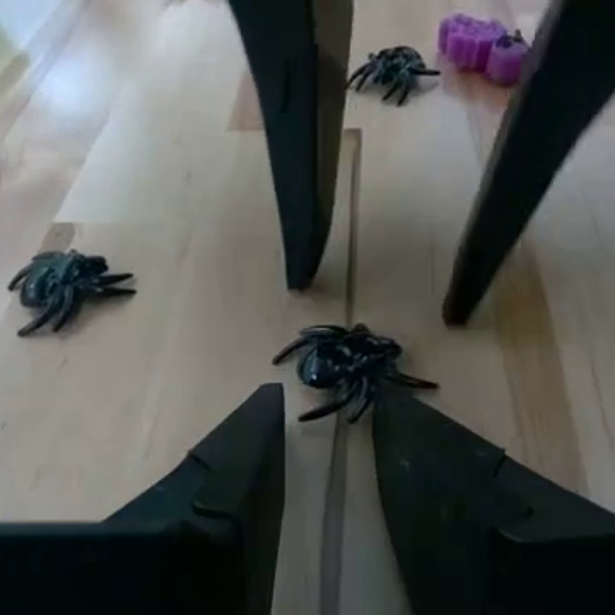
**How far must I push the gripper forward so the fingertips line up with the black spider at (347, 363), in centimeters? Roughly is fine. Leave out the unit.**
1

